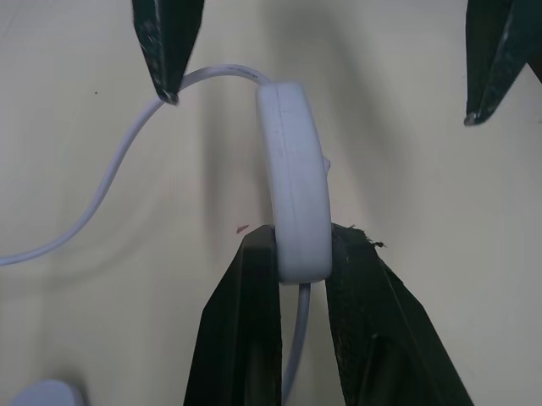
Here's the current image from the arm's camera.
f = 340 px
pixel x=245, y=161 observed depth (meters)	0.19
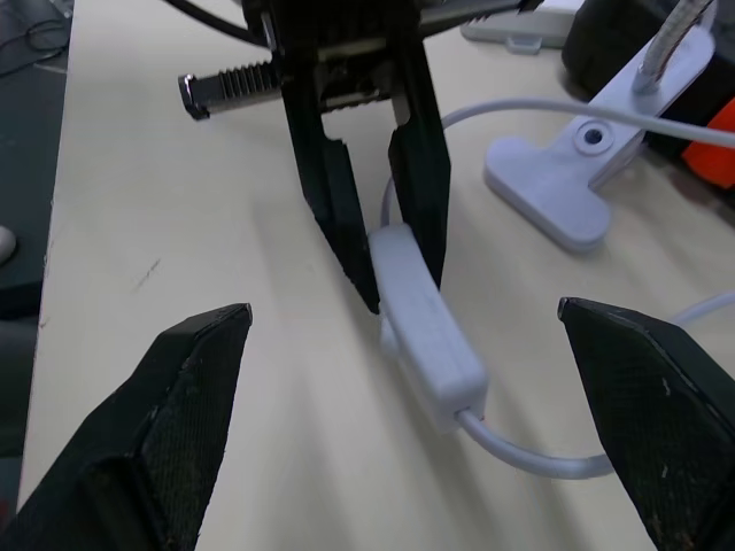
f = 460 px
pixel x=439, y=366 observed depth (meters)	0.10
